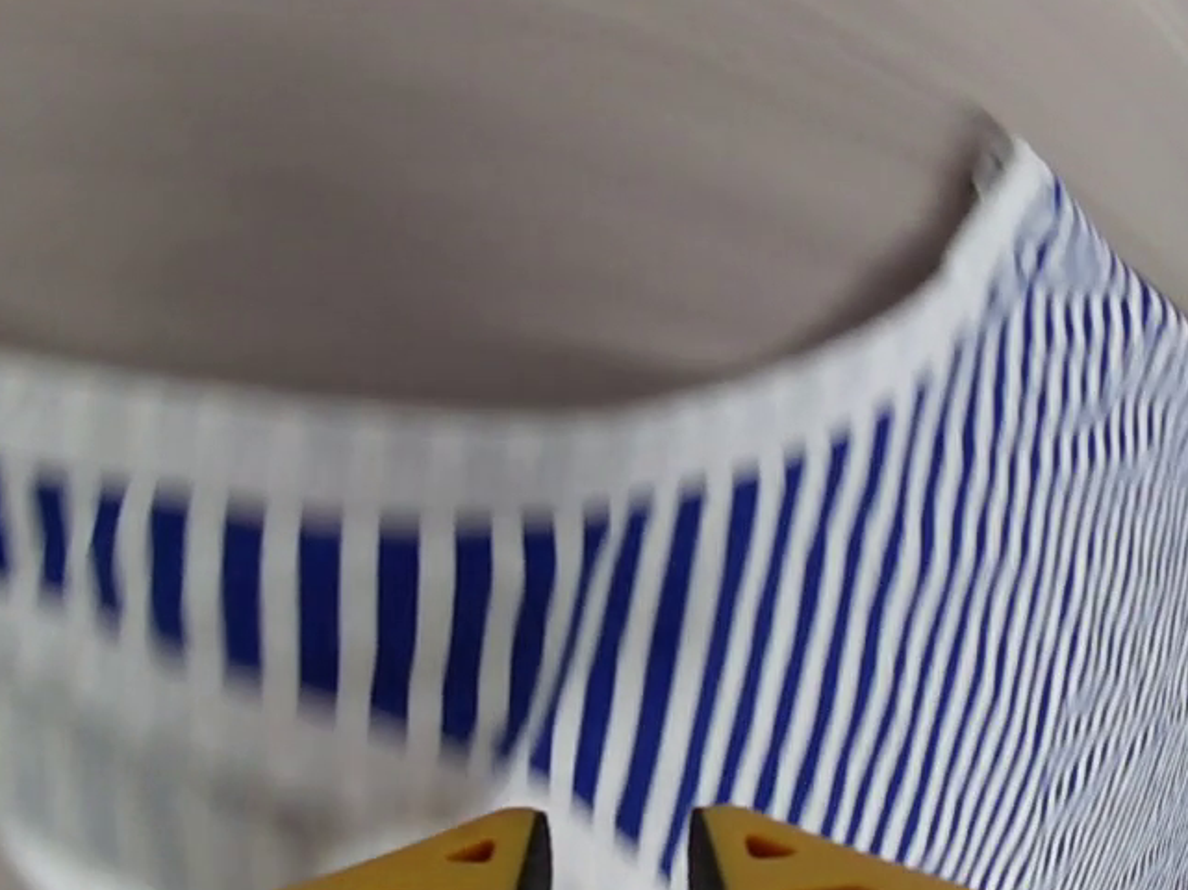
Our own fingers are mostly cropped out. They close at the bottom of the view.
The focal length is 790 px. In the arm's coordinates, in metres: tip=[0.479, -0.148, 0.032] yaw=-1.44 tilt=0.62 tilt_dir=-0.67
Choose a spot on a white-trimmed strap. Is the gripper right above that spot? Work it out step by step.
White-trimmed strap: at (386, 464)
Spot straight below the gripper: (542, 798)
Error right in the picture ≈ -0.022 m
Error up in the picture ≈ 0.050 m
Picture right, in the arm's axes = (cos(yaw), sin(yaw)) = (cos(-1.44), sin(-1.44)) = (0.130, -0.991)
Picture up, in the arm's axes = (-sin(yaw), cos(yaw)) = (0.991, 0.130)
Move = error right · picture right + error up · picture up = -0.022 · (0.130, -0.991) + 0.050 · (0.991, 0.130) = (0.047, 0.028) m
New position = tip + move = (0.479, -0.148) + (0.047, 0.028) = (0.526, -0.120) m
Length of the move = √(0.047² + 0.028²) = 0.055 m
Lined up (within 0.02 m)? 0.055 ≥ 0.02, so no
